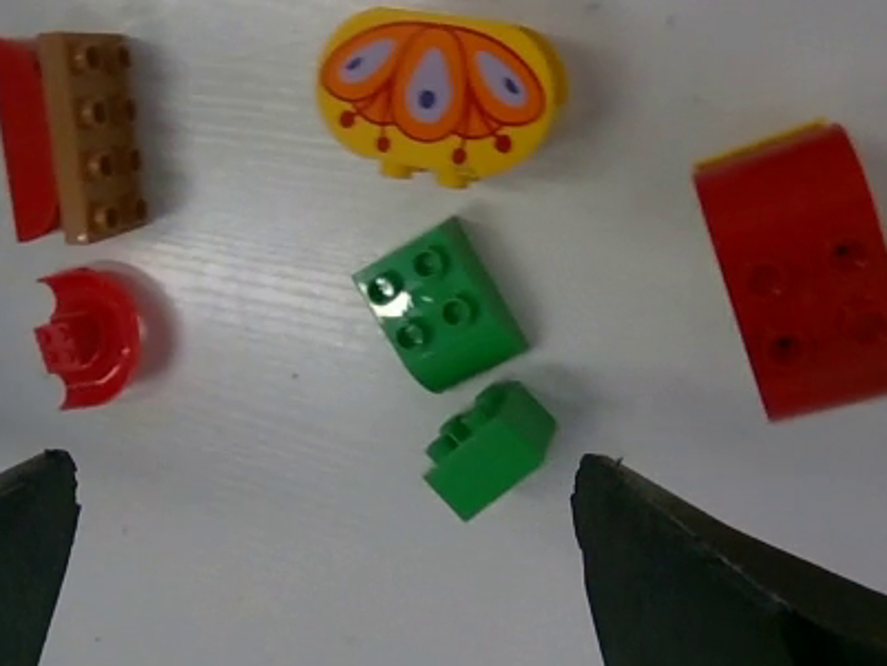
<question>Relative to my fingertips, how far to the side is the green brick?</question>
<answer>right 1.2 inches</answer>
<question>In image terms, is the red arch left of the end effector? True or false?</question>
<answer>true</answer>
<question>Distance from the jaw tips to the green brick along the approach axis?</question>
<answer>3.6 inches</answer>
